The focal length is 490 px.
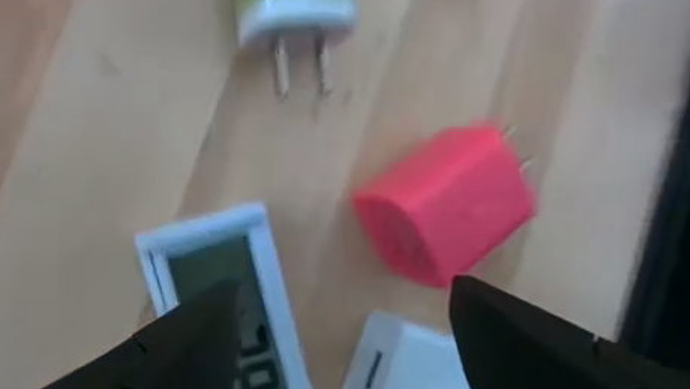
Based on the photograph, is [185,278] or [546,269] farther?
[546,269]

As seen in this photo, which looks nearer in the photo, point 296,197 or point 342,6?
point 342,6

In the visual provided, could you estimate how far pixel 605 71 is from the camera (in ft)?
0.659

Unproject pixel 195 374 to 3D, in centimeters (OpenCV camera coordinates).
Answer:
(-2.3, 2.8, 7.2)

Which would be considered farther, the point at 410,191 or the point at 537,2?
the point at 537,2

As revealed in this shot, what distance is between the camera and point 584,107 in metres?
0.196

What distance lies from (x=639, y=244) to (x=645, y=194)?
0.068ft

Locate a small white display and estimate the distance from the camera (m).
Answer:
[257, 292], 0.127 m

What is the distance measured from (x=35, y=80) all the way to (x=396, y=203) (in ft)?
0.318

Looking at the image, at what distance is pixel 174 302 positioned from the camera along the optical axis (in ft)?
0.386

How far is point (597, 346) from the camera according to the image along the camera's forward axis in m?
0.074

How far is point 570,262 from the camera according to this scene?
7.68 inches

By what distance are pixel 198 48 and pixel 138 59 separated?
0.016m

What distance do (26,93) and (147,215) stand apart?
0.139 feet

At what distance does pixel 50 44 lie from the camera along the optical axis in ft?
0.385

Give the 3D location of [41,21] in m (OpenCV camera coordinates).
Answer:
(-0.076, -0.043, 0.116)

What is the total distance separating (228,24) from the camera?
0.448 feet

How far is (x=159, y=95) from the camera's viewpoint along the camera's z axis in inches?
5.08
